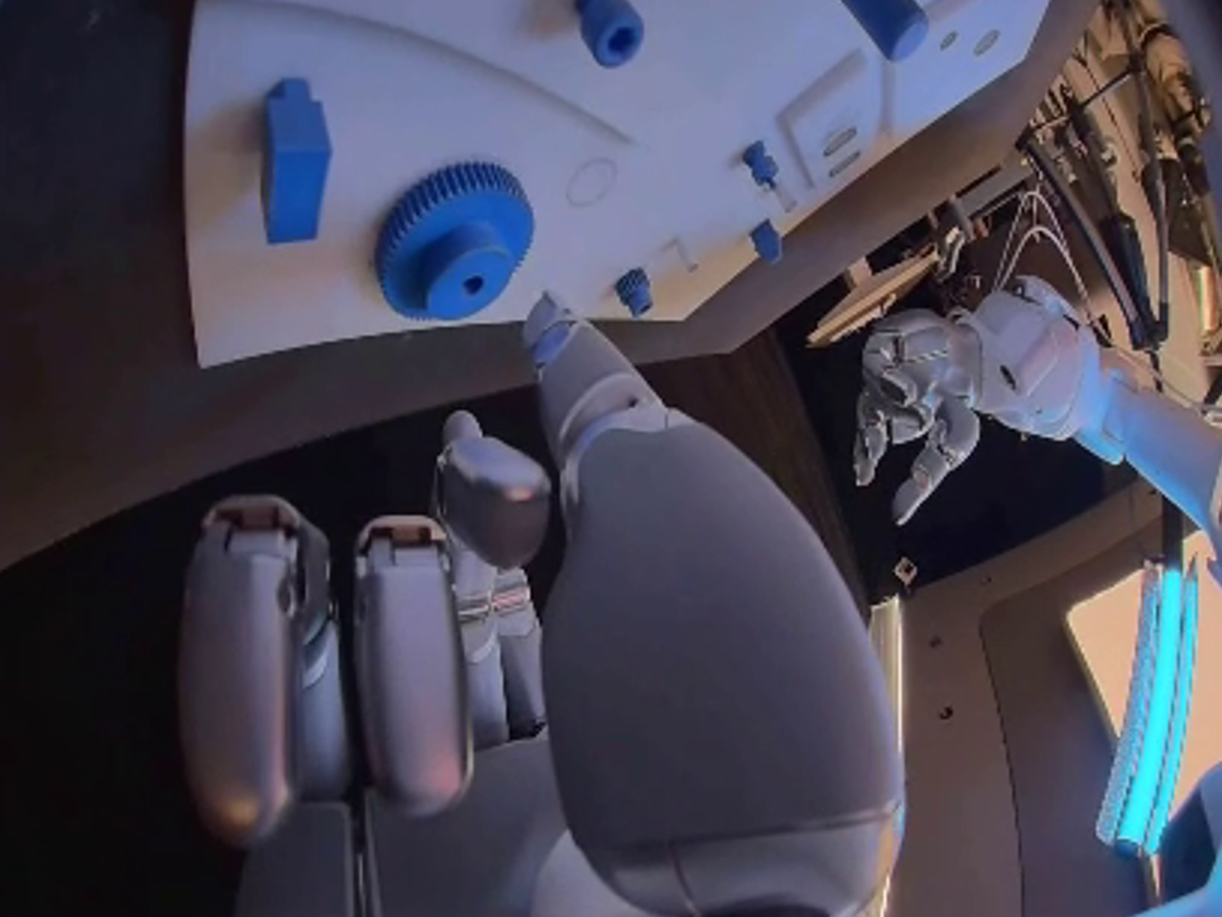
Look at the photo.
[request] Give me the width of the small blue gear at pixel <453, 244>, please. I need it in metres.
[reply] 0.06 m
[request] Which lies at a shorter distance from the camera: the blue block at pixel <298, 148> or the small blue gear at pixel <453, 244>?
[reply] the blue block
